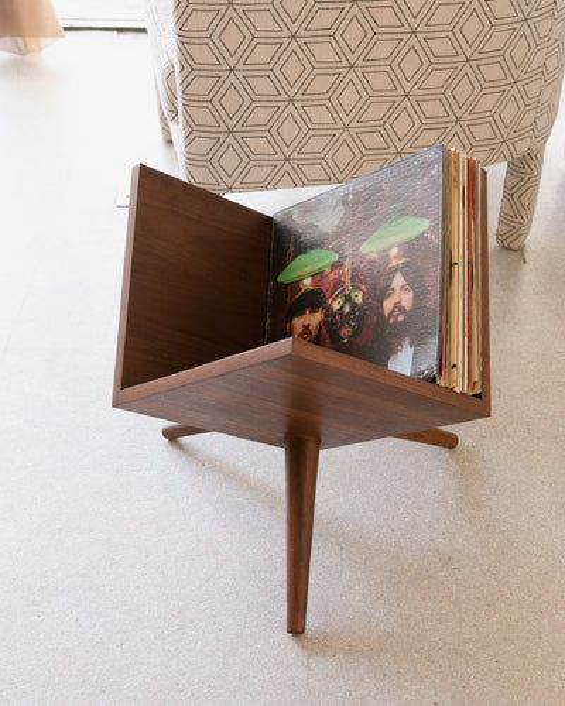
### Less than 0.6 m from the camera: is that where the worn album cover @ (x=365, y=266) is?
No.

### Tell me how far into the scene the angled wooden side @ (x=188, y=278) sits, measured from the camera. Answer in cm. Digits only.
165.7

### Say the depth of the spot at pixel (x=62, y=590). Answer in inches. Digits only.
70.0

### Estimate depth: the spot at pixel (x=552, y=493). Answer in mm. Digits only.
1875

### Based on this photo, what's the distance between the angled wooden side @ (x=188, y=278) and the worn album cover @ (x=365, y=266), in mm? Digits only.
265

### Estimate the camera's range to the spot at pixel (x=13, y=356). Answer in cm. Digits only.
207.3

